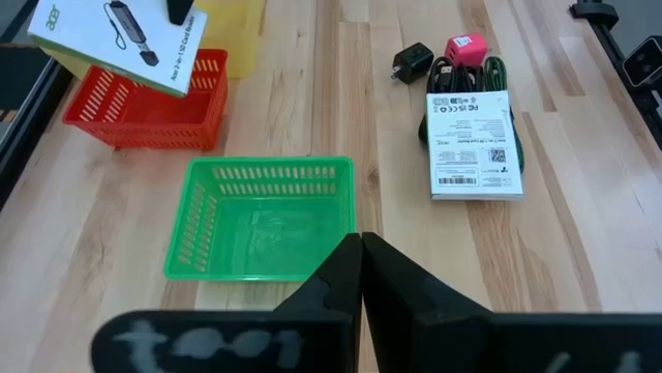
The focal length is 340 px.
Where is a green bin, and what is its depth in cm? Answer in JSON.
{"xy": [267, 211], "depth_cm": 34.4}
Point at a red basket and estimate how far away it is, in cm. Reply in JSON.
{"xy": [169, 125], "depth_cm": 33.9}
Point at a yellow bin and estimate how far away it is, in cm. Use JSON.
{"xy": [233, 25], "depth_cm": 49.2}
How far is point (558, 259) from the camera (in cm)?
31.8
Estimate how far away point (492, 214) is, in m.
0.342
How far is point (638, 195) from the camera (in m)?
0.349
